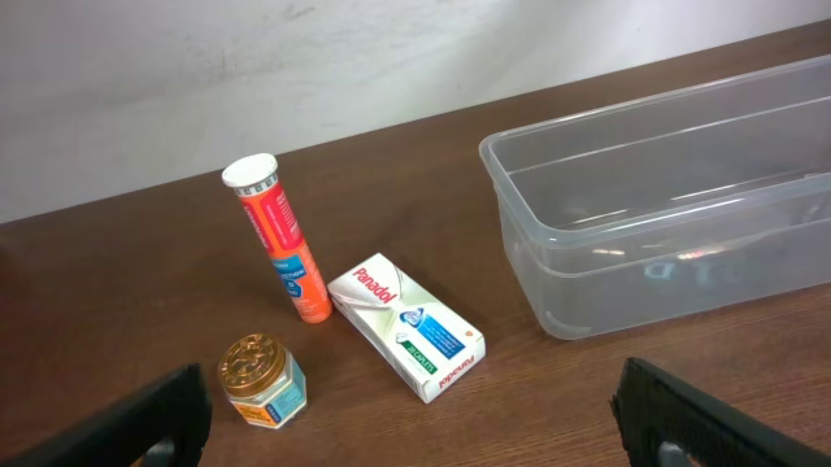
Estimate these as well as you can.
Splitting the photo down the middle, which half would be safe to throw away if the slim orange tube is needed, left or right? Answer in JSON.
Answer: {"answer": "right"}
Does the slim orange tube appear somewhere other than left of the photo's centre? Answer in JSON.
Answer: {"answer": "no"}
